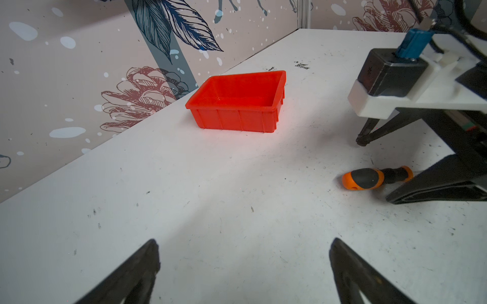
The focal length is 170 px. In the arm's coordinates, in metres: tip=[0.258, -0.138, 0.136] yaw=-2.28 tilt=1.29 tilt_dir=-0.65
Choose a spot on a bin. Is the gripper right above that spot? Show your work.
Bin: at (237, 119)
Spot straight below the gripper: (267, 293)
Gap right in the picture ≈ -0.025 m
Gap up in the picture ≈ 0.254 m
Picture right, in the arm's axes = (cos(yaw), sin(yaw)) = (cos(-2.28), sin(-2.28)) = (-0.651, -0.759)
Picture up, in the arm's axes = (-sin(yaw), cos(yaw)) = (0.759, -0.651)
Move = gap right · picture right + gap up · picture up = -0.025 · (-0.651, -0.759) + 0.254 · (0.759, -0.651) = (0.209, -0.146) m
New position = tip + move = (0.258, -0.138) + (0.209, -0.146) = (0.467, -0.284) m
Length of the move = √(0.209² + (-0.146)²) = 0.255 m
Lined up (within 0.02 m)? 0.255 ≥ 0.02, so no
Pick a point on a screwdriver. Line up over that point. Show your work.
Screwdriver: at (369, 178)
Spot straight below the gripper: (267, 293)
Gap right in the picture ≈ 0.142 m
Gap up in the picture ≈ 0.096 m
Picture right, in the arm's axes = (cos(yaw), sin(yaw)) = (cos(-2.28), sin(-2.28)) = (-0.651, -0.759)
Picture up, in the arm's axes = (-sin(yaw), cos(yaw)) = (0.759, -0.651)
Move = gap right · picture right + gap up · picture up = 0.142 · (-0.651, -0.759) + 0.096 · (0.759, -0.651) = (-0.020, -0.170) m
New position = tip + move = (0.258, -0.138) + (-0.020, -0.170) = (0.238, -0.308) m
Length of the move = √((-0.020)² + (-0.170)²) = 0.171 m
Lined up before the move (within 0.02 m)? 0.171 ≥ 0.02, so no
